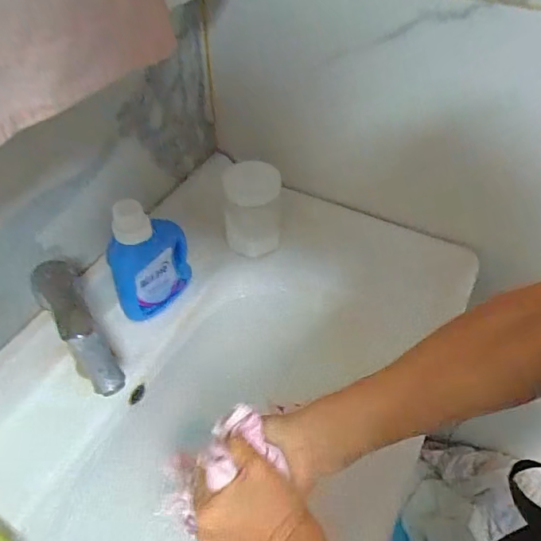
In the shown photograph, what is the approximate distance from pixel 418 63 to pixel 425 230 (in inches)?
9.80

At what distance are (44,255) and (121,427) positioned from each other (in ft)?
0.805

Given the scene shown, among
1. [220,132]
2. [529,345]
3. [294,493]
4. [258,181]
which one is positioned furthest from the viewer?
[220,132]

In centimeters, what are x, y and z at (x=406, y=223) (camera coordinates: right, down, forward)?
(21.6, -7.5, 71.9)

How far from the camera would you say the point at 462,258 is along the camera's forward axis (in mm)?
672

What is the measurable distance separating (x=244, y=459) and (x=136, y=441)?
0.274 metres

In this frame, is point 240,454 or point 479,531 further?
point 479,531

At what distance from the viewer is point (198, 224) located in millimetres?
782

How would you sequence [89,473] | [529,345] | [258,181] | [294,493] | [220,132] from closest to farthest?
1. [529,345]
2. [294,493]
3. [89,473]
4. [258,181]
5. [220,132]

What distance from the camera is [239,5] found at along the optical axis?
663mm

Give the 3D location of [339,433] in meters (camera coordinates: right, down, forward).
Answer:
(0.060, 0.141, 0.391)

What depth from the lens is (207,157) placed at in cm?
79.0

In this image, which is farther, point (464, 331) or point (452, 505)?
point (452, 505)

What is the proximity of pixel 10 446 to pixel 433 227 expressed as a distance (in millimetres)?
647

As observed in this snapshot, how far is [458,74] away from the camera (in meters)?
0.565

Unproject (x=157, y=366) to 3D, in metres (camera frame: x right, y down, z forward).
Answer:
(-0.164, 0.139, 0.656)

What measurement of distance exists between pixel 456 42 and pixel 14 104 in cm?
48.4

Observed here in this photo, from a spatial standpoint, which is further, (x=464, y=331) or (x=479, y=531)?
(x=479, y=531)

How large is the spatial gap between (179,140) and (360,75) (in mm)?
293

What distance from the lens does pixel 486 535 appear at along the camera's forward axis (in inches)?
39.01

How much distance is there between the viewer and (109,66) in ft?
1.110

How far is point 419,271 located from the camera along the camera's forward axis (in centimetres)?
69.2

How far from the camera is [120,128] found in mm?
599
